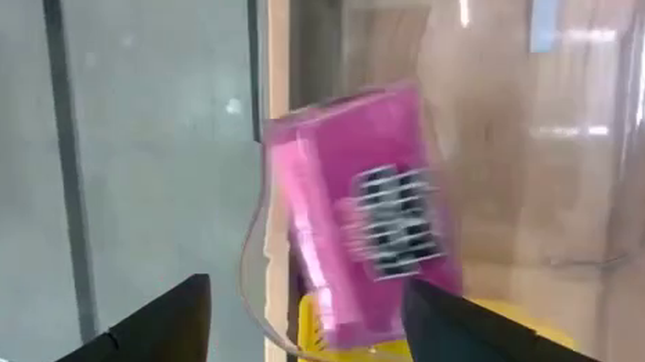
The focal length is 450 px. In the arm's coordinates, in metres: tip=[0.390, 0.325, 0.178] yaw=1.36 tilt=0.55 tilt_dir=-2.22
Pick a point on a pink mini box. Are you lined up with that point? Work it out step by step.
Pink mini box: at (367, 234)
Spot straight below the gripper: (340, 274)
Gap right in the picture ≈ 0.007 m
Gap up in the picture ≈ 0.012 m
Picture right, in the arm's axes = (cos(yaw), sin(yaw)) = (cos(1.36), sin(1.36)) = (0.209, 0.978)
Picture up, in the arm's axes = (-sin(yaw), cos(yaw)) = (-0.978, 0.209)
Move = gap right * picture right + gap up * picture up = 0.007 * (0.209, 0.978) + 0.012 * (-0.978, 0.209) = (-0.010, 0.009) m
New position = tip + move = (0.390, 0.325) + (-0.010, 0.009) = (0.380, 0.334) m
Distance to move = sqrt((-0.010)^2 + 0.009^2) = 0.013 m
Lined up (within 0.02 m)? 0.013 < 0.02, so yes
